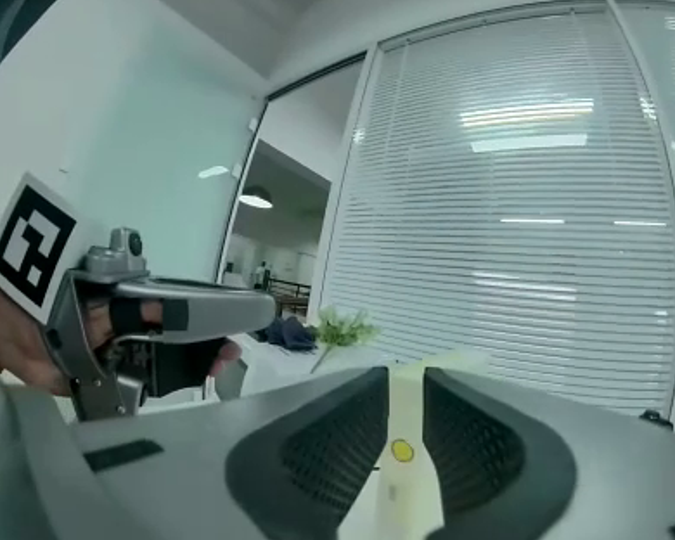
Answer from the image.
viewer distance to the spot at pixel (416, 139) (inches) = 31.8
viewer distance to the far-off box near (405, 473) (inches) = 10.4
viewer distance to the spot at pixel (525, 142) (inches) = 22.4
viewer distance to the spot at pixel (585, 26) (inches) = 16.1
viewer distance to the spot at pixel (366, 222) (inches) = 34.6
